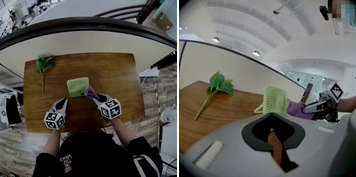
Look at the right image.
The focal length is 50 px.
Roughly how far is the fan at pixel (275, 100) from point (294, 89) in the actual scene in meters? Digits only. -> 0.68
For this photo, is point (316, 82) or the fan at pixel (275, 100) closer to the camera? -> fan at pixel (275, 100)
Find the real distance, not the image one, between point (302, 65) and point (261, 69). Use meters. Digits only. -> 4.05
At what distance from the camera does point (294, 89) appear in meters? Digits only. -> 0.75
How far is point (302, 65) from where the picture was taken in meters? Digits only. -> 3.11
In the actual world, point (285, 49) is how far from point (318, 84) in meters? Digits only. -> 2.95
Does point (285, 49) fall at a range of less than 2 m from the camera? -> nope
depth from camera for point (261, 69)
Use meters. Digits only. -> 0.43
